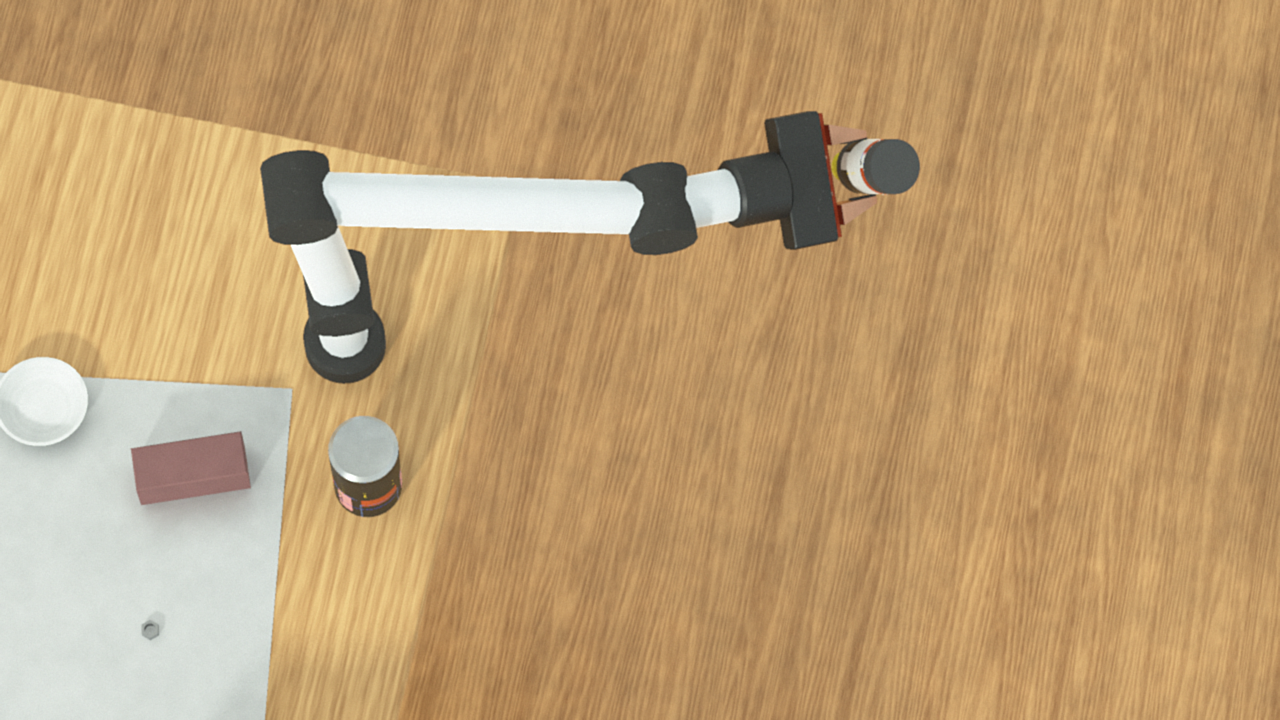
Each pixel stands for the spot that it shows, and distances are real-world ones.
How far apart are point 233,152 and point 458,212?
1.685 feet

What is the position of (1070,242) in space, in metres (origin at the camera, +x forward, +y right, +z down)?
(4.809, 0.537, -0.147)

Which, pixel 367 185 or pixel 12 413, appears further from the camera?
pixel 12 413

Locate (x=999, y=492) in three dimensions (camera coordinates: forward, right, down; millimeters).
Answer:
(4700, 438, 162)

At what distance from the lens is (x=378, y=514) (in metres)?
3.726

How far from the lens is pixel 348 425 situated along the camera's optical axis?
11.929ft

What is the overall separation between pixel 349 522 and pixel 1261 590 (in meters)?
1.400

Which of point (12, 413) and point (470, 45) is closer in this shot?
point (12, 413)

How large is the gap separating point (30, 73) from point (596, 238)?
29.29 inches

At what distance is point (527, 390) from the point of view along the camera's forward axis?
472.7 cm

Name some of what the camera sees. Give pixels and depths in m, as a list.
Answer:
- bowl (42, 401): 3.758 m
- can (365, 466): 3.623 m

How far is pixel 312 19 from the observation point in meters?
4.881

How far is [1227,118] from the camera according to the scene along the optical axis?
487.0 centimetres

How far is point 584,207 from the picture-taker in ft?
11.254

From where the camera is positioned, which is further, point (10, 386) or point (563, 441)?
point (563, 441)

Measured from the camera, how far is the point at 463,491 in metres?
4.682

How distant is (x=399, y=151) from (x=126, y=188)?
3.322ft

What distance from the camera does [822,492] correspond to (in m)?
4.694
